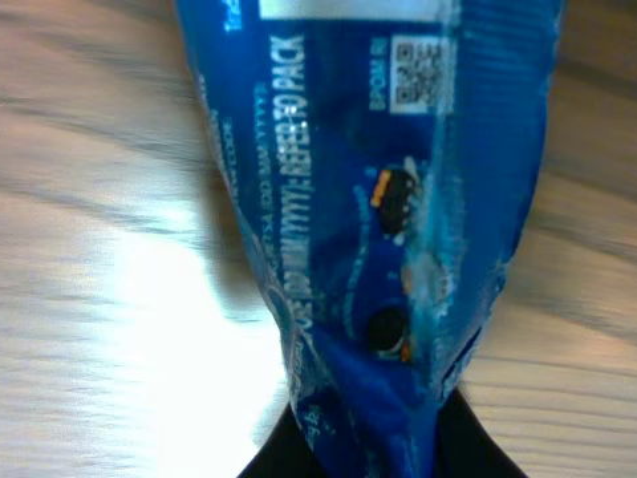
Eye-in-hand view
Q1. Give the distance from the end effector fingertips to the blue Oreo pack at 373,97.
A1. 6.7 cm

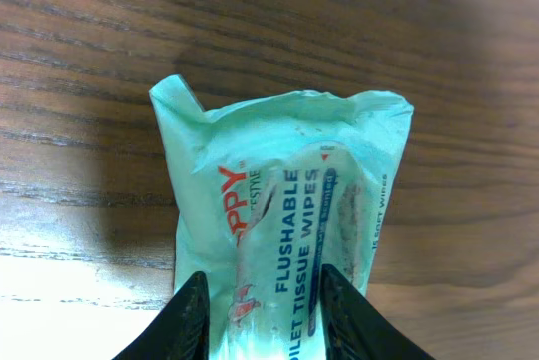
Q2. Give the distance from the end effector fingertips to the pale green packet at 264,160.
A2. 4.1 cm

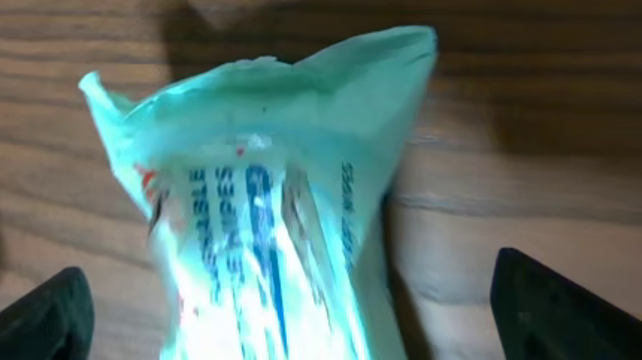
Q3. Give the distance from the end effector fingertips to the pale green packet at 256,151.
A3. 3.0 cm

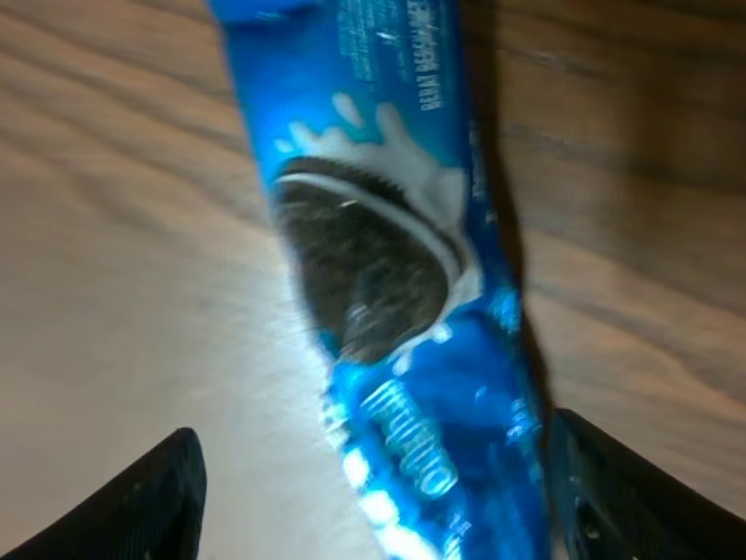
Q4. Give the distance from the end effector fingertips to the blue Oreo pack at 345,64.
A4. 7.4 cm

